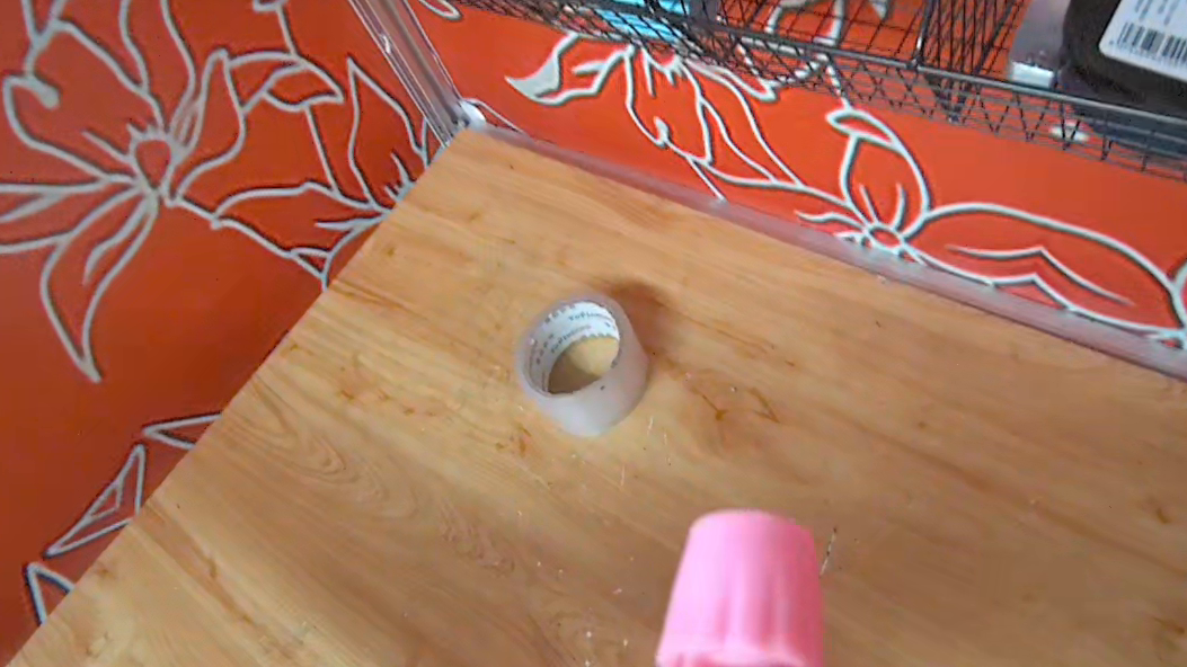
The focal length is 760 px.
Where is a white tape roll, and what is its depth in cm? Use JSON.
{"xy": [584, 410], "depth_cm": 56.2}
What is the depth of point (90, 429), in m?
0.658
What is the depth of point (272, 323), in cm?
76.5
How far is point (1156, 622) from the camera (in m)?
0.436
